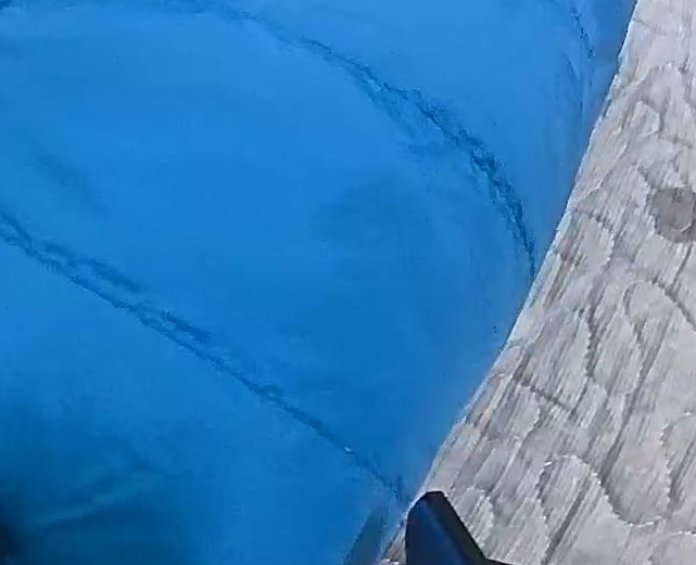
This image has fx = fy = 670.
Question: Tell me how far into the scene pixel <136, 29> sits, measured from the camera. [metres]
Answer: That's 0.143 m.

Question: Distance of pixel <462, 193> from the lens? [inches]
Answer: Roughly 5.7 in.

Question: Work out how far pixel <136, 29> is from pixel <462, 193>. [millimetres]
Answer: Best guess: 83 mm.

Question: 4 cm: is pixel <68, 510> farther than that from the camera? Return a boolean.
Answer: True

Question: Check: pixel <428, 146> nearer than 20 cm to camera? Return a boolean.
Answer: True

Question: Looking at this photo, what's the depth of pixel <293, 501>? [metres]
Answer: Estimated at 0.113 m.

